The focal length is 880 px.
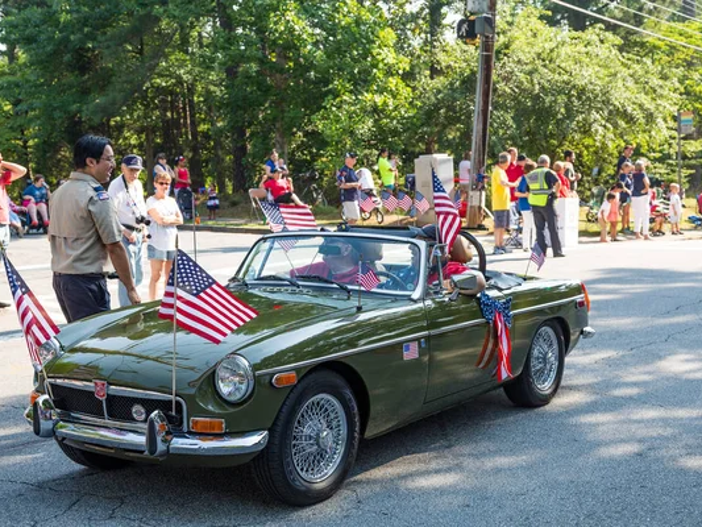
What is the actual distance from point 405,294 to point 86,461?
85.6 inches

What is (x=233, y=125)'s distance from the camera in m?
31.1

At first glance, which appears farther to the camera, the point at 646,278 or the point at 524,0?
the point at 524,0

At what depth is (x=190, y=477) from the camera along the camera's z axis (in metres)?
5.10

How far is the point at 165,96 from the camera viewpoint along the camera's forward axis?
40.2 m

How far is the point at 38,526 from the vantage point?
14.3 feet

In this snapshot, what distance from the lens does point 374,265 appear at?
19.2ft

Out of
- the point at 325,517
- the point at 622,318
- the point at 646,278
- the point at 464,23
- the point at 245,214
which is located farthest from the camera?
the point at 245,214

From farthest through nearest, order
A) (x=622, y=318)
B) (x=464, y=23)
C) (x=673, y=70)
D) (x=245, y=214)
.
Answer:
(x=673, y=70), (x=245, y=214), (x=464, y=23), (x=622, y=318)

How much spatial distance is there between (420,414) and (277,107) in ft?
83.8

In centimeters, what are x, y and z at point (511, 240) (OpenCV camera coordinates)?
(336, -48, 1835)

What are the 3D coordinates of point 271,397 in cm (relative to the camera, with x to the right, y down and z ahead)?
(-39, 67, 439)

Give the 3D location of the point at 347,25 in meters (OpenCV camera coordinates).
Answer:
(-0.12, -7.45, 27.56)

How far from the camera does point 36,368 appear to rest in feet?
16.9

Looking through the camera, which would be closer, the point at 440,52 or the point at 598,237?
the point at 598,237

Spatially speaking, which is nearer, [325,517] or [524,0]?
[325,517]

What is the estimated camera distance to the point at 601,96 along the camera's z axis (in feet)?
90.9

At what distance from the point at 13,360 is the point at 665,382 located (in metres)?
6.12

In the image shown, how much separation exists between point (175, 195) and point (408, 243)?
60.3 feet

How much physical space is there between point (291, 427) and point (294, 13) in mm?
24614

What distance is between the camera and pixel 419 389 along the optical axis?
532cm

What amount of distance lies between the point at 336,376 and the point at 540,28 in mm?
27608

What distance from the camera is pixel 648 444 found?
5722 mm
